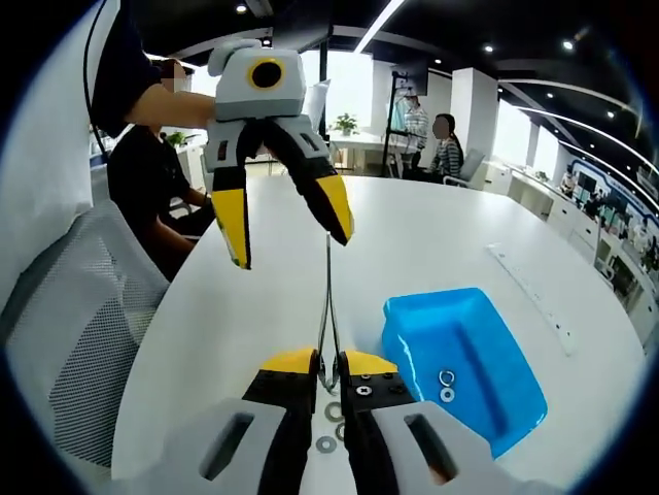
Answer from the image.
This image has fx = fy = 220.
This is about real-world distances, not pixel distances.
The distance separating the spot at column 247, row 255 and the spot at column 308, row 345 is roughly 0.13 m.
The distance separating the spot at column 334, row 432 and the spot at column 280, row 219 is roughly 0.38 m.
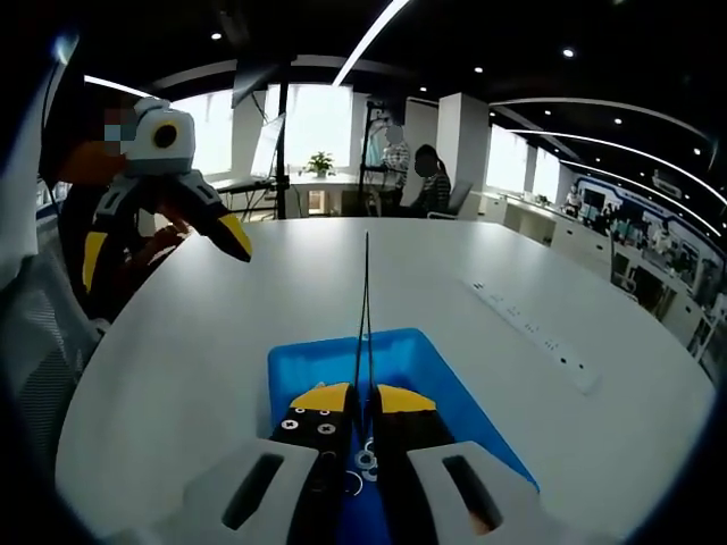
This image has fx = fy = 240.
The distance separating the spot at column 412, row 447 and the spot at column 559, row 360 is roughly 0.29 m.
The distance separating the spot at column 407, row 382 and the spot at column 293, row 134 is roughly 4.35 m.
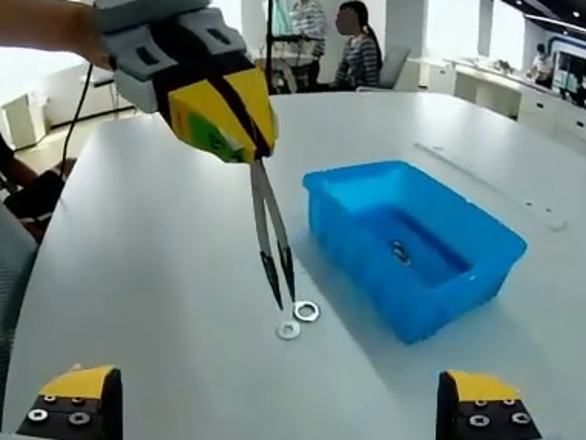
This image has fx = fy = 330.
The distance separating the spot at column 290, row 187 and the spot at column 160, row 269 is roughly 0.18 m.
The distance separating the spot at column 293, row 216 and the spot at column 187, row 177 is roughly 0.17 m.
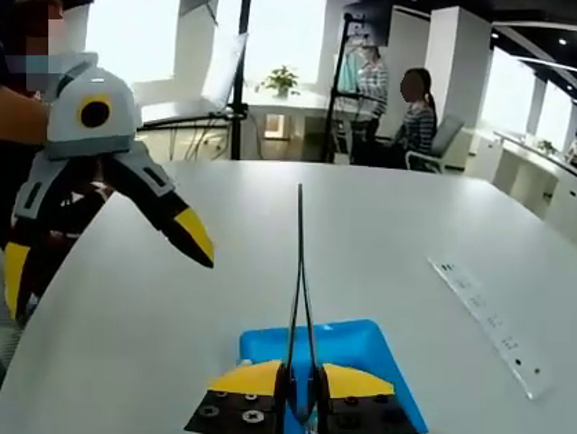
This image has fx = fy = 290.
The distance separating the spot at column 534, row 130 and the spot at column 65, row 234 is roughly 6.64 m.
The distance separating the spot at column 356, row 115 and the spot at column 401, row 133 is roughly 0.38 m.
